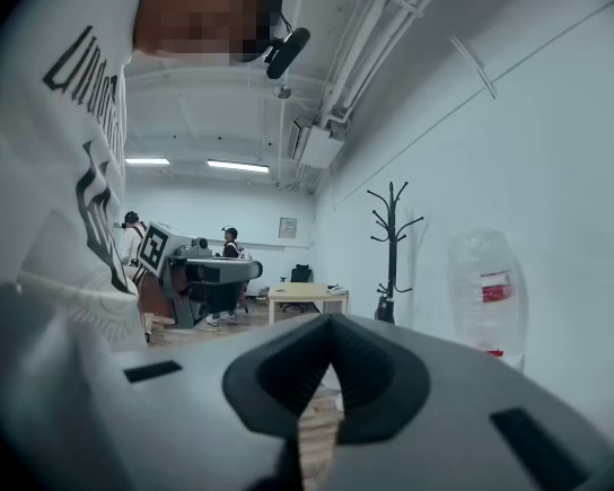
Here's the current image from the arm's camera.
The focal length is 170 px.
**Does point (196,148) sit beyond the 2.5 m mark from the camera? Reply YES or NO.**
YES.

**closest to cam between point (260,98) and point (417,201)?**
Point (417,201).

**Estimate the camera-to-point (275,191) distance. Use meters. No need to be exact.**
4.5 m.

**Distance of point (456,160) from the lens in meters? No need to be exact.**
0.7 m.

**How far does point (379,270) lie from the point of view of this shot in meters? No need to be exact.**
1.6 m.

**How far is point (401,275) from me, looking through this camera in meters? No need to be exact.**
1.2 m.

